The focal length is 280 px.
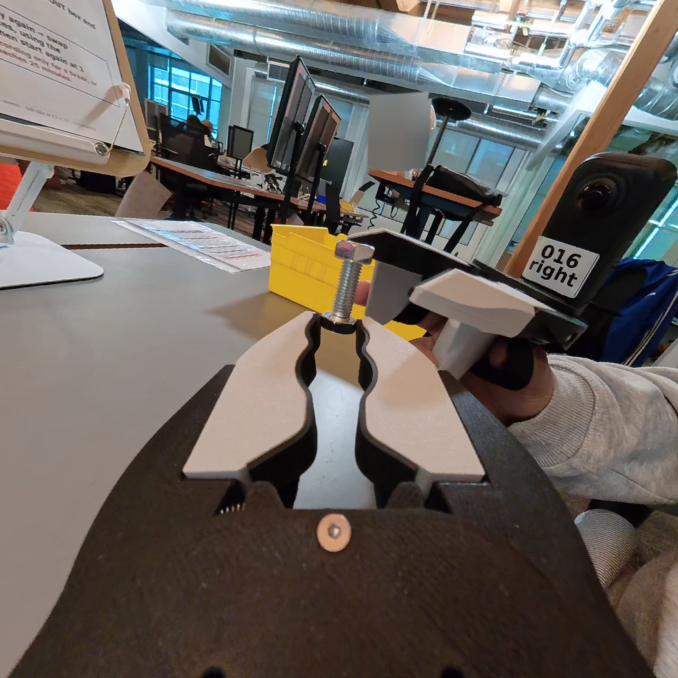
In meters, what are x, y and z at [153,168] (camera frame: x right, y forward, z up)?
(-1.826, 2.794, 1.677)

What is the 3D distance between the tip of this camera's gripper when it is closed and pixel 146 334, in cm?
22.9

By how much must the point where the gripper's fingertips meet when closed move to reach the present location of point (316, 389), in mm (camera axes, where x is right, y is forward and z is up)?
(-21, 138, -59)

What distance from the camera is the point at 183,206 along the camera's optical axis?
7.431 feet

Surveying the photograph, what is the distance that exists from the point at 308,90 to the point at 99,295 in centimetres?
113.3

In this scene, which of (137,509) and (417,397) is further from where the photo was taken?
(417,397)

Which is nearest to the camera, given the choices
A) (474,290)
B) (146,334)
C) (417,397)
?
(417,397)

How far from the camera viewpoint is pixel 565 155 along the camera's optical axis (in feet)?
15.169

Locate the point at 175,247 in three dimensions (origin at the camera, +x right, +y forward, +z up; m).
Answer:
(-0.301, 0.524, 0.169)

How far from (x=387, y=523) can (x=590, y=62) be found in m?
4.407

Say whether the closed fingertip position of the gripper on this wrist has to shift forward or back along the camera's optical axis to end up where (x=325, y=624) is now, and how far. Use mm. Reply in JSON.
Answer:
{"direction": "back", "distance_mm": 104}

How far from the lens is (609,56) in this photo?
2573 mm

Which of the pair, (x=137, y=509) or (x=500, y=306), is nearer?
(x=137, y=509)

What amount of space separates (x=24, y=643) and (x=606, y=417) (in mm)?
355

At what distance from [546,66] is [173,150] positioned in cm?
407.8

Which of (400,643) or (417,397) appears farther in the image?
(417,397)

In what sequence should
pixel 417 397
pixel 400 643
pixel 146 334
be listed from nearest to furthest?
pixel 400 643 → pixel 417 397 → pixel 146 334

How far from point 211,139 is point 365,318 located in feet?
13.758

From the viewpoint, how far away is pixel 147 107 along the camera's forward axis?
10.948 ft

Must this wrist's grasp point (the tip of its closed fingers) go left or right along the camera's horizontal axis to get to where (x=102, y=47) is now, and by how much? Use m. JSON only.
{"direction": "left", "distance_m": 0.240}

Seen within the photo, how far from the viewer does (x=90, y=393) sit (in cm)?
20.1

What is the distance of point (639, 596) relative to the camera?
19.3 cm

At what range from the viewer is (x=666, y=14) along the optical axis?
1.729 m

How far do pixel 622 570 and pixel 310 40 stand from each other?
6.346 m

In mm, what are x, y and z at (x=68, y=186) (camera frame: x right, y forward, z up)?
(-3387, 3564, 1909)

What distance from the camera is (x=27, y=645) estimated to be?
0.334 ft

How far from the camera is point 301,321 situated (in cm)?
11.9
